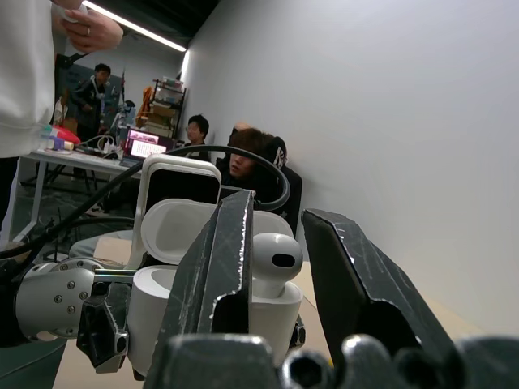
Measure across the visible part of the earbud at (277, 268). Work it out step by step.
True size ≈ 2.5 cm
Edges: (277, 233), (277, 297)
Size in pixels = 297 − 233 = 64 px
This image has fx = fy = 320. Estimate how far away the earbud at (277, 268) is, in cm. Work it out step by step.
Distance from the camera = focal length × true size ÷ size in pixels = 320 × 2.5 ÷ 64 = 12.5 cm
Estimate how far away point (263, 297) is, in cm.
12.1
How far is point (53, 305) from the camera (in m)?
0.234
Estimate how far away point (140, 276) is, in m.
0.142
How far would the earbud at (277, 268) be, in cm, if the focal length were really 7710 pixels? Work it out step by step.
Distance from the camera = focal length × true size ÷ size in pixels = 7710 × 2.5 ÷ 64 = 301.2 cm
